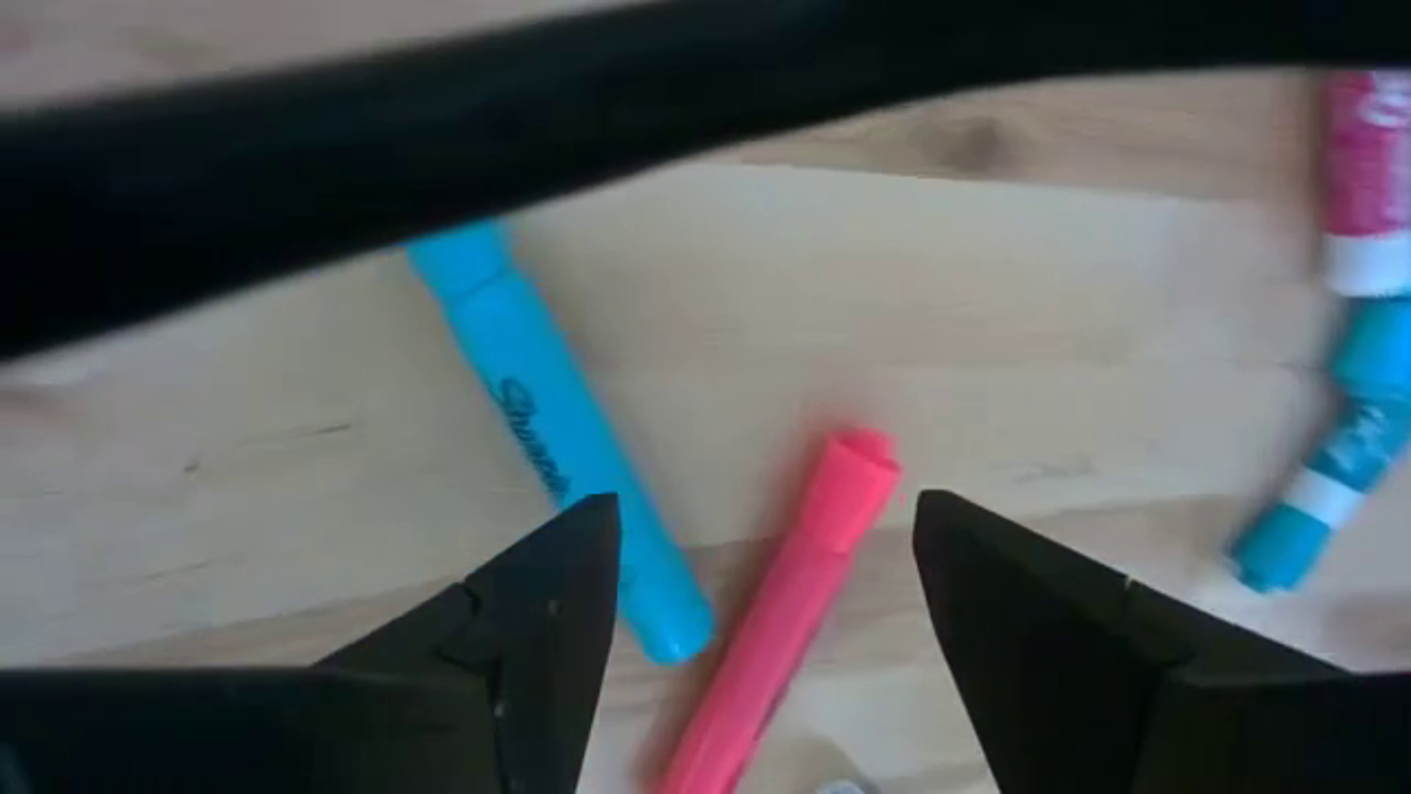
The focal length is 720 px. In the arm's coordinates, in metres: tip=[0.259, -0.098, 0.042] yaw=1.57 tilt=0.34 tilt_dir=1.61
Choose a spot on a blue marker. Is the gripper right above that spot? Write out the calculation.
Blue marker: pixel (552, 451)
Going straight down, the gripper lands at: (673, 413)
Error right in the image ≈ -0.029 m
Error up in the image ≈ 0.000 m
Image right, in the arm's axes = (cos(yaw), sin(yaw)) = (cos(1.57), sin(1.57)) = (0.001, 1.000)
Image up, in the arm's axes = (-sin(yaw), cos(yaw)) = (-1.000, 0.001)
Move = error right × image right + error up × image up = -0.029 × (0.001, 1.000) + 0.000 × (-1.000, 0.001) = (0.000, -0.029) m
New position = tip + move = (0.259, -0.098) + (0.000, -0.029) = (0.259, -0.127) m
Distance to move = √(0.000² + (-0.029)²) = 0.029 m
Lined up (within 0.02 m)? 0.029 ≥ 0.02, so no
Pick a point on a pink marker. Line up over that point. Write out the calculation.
Pink marker: pixel (799, 596)
Going straight down, the gripper lands at: (673, 413)
Error right in the image ≈ 0.025 m
Error up in the image ≈ -0.044 m
Image right, in the arm's axes = (cos(yaw), sin(yaw)) = (cos(1.57), sin(1.57)) = (0.001, 1.000)
Image up, in the arm's axes = (-sin(yaw), cos(yaw)) = (-1.000, 0.001)
Move = error right × image right + error up × image up = 0.025 × (0.001, 1.000) + (-0.044) × (-1.000, 0.001) = (0.044, 0.025) m
New position = tip + move = (0.259, -0.098) + (0.044, 0.025) = (0.303, -0.073) m
Distance to move = √(0.044² + 0.025²) = 0.051 m
Lined up before moving (within 0.02 m)? 0.051 ≥ 0.02, so no
